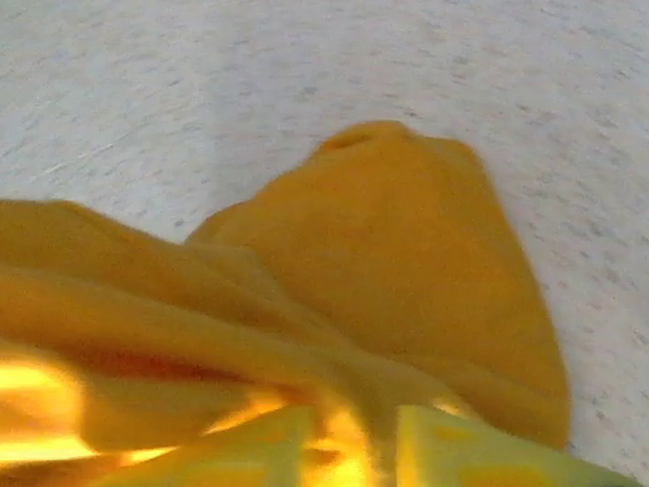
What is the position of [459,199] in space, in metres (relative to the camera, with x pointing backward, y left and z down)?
(-0.224, -0.055, -0.018)

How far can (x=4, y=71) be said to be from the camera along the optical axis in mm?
411

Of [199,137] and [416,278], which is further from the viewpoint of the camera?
[199,137]

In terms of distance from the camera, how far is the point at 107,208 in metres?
0.337

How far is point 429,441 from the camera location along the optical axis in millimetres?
76

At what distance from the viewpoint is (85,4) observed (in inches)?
15.83

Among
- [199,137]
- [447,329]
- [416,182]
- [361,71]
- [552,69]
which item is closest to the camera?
[447,329]

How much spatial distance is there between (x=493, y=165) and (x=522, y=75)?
5.0cm

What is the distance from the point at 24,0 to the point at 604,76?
420 millimetres

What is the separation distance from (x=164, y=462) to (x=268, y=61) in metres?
0.289

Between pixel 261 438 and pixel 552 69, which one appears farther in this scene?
pixel 552 69

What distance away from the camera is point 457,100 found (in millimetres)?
277

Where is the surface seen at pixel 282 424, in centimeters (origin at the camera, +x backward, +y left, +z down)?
(-8.4, 0.6, 2.7)

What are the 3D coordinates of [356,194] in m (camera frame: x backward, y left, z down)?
(-0.220, -0.013, -0.020)

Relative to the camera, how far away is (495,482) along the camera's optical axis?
0.236 ft

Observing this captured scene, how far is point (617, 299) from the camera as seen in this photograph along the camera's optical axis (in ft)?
0.740

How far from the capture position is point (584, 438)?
21.5cm

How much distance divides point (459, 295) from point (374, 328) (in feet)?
0.118

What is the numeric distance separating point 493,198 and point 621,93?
0.263ft

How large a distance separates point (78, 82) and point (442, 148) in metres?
0.267

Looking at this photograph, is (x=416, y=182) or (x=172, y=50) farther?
(x=172, y=50)

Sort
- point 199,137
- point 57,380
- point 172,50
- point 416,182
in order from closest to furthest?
point 57,380, point 416,182, point 199,137, point 172,50

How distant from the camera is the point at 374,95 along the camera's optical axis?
0.969ft
